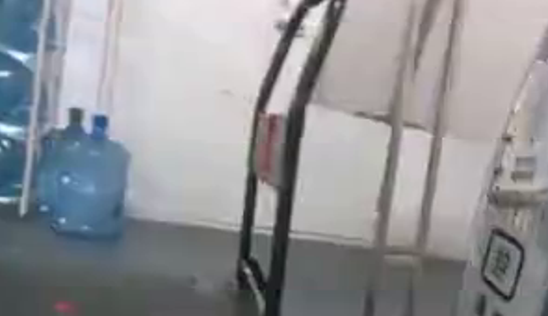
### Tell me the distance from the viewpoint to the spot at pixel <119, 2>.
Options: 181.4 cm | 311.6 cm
311.6 cm

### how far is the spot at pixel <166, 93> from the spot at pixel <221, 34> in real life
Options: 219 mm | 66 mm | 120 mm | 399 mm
399 mm

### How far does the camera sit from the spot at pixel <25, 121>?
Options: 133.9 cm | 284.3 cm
284.3 cm

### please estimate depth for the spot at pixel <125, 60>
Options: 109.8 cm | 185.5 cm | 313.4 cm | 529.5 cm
313.4 cm

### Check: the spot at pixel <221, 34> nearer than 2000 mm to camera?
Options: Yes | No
No

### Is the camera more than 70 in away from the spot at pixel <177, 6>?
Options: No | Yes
Yes

